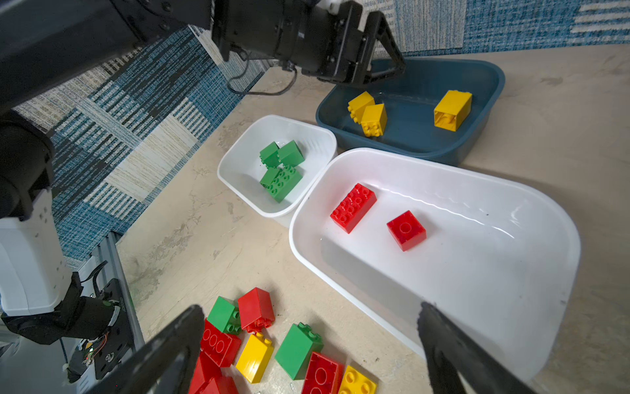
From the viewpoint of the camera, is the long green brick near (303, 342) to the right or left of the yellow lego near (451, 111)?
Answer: left
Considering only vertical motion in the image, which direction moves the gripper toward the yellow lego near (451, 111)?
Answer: up
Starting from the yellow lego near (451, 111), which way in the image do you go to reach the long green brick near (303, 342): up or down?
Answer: down
